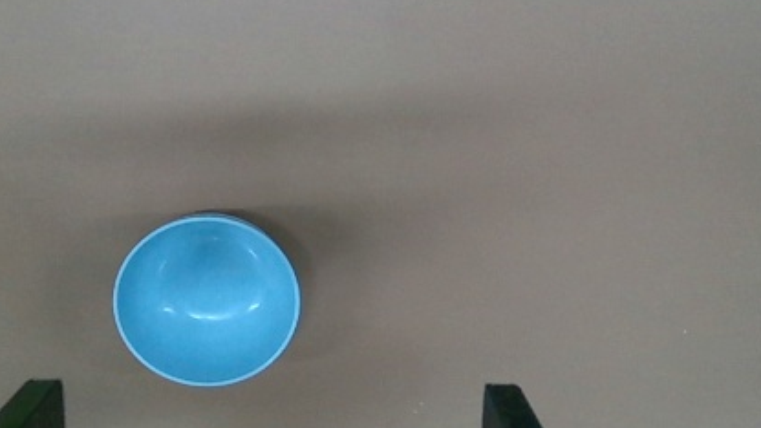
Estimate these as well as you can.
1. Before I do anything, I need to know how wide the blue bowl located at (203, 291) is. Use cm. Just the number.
13.5
